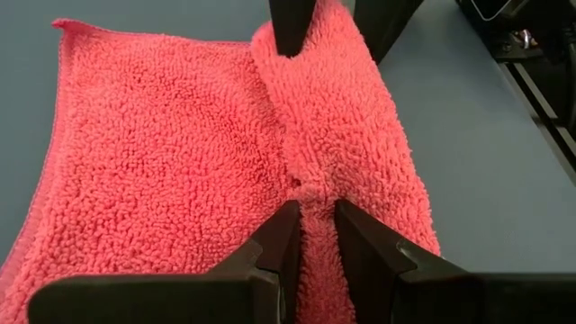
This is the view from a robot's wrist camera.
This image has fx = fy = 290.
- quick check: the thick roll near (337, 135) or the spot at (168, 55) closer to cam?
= thick roll near (337, 135)
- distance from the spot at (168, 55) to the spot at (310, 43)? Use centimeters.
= 7.3
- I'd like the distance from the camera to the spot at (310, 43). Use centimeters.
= 12.9
